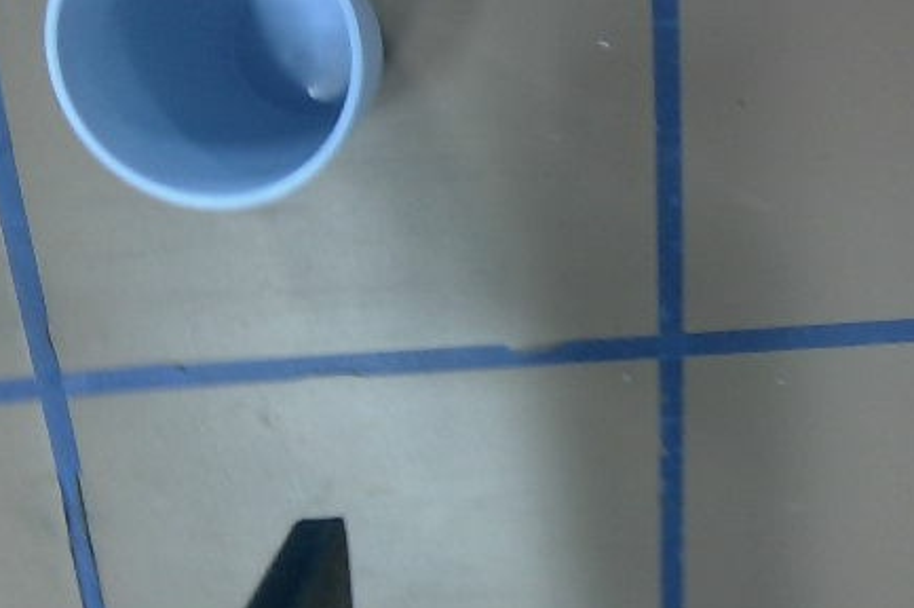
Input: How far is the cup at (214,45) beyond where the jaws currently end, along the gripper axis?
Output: 192 mm.
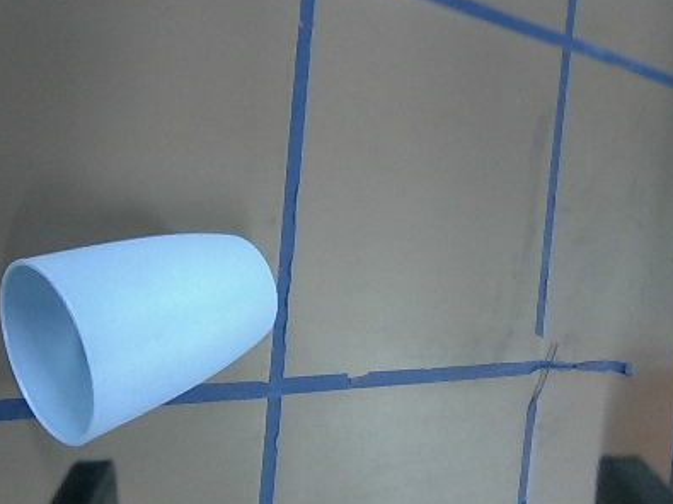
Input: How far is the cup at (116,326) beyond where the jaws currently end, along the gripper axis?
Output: 135 mm.
